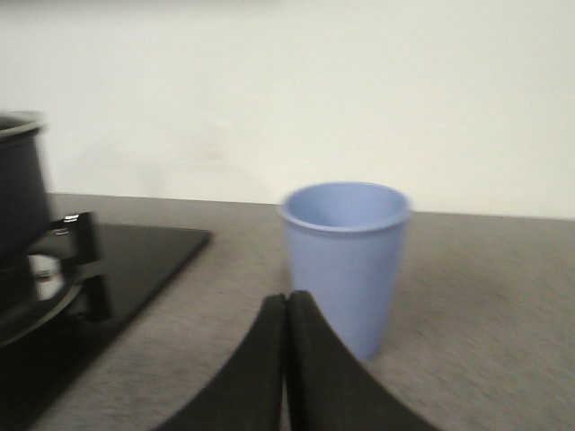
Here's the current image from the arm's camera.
> Do you think the spot at (35, 324) or the spot at (428, 197) is closer to the camera? Reply in plain English.
Pretty sure it's the spot at (35, 324).
> How far does the camera sit from the spot at (440, 41)? Round it. Reply in plain English.
Its depth is about 48 centimeters.
> Of the spot at (531, 317) and the spot at (185, 228), which is a longer way from the camera? Reply in plain English.
That would be the spot at (185, 228).
> Please report the distance between the lens and the spot at (109, 64). Round it. Reply in plain English.
Estimated at 57 centimeters.
> What distance separates the spot at (267, 275) from the camera? Round it. Reply in plain English.
It's about 41 centimeters away.
> I'd like to know the distance between the spot at (35, 324) and the spot at (267, 275). Round it. Reply in plain English.
Roughly 19 centimeters.
